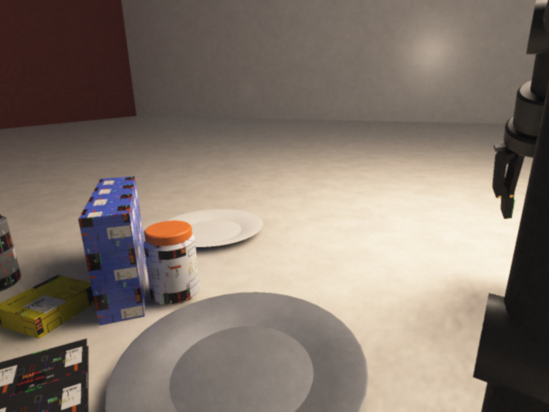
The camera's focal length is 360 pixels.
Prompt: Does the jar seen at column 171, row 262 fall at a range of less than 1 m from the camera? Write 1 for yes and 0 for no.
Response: 1

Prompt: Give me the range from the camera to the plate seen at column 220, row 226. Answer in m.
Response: 0.817

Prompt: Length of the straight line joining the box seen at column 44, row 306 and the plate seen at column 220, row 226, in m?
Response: 0.391

